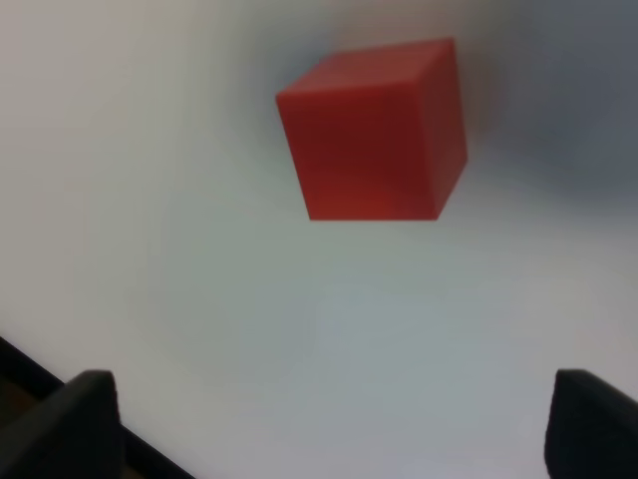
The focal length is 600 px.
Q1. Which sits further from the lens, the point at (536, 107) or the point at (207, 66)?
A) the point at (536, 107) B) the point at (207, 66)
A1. B

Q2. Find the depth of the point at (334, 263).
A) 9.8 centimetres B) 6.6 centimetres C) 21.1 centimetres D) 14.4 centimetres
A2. C

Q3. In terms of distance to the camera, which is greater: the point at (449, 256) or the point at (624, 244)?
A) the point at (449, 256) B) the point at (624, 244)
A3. A

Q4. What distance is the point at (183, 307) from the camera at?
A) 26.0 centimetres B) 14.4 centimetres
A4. A

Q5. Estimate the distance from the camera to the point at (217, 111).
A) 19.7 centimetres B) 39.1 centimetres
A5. A

